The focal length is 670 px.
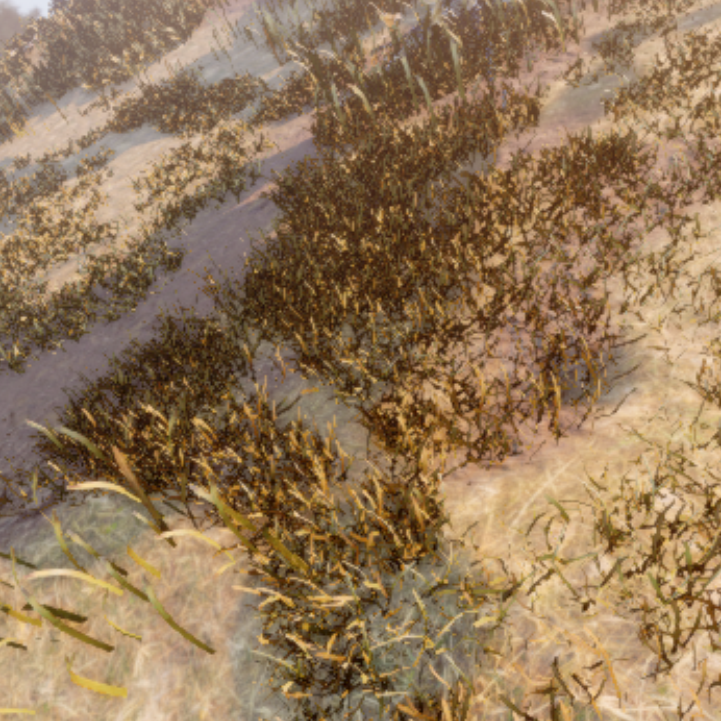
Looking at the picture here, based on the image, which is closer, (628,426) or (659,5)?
(628,426)

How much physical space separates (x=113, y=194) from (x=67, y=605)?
13.1m

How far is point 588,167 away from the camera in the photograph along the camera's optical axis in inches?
352

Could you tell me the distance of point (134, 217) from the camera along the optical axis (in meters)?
15.5

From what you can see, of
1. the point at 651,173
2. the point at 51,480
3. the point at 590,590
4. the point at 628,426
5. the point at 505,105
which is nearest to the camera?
the point at 590,590

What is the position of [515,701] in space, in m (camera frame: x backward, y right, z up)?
(-4.10, 1.03, -2.27)

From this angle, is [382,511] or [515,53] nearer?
[382,511]

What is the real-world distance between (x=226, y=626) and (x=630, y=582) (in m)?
3.54

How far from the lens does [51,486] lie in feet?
26.2

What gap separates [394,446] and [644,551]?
2.68 metres

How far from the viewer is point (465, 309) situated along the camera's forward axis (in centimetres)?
794

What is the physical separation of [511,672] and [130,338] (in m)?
7.34

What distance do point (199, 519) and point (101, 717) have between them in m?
2.02

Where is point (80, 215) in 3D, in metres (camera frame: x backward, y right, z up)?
(-16.97, -6.64, 3.29)

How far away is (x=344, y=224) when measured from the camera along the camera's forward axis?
32.5ft

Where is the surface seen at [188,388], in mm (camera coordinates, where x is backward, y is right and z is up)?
(-8067, -2030, -385)

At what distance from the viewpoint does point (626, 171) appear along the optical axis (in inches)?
344

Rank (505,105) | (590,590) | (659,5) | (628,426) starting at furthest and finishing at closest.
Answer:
(659,5) > (505,105) > (628,426) > (590,590)

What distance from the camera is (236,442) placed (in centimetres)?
723

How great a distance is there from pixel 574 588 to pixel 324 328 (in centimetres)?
485

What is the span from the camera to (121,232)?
49.3ft

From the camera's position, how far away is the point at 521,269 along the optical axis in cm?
737

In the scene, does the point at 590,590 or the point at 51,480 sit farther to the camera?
the point at 51,480
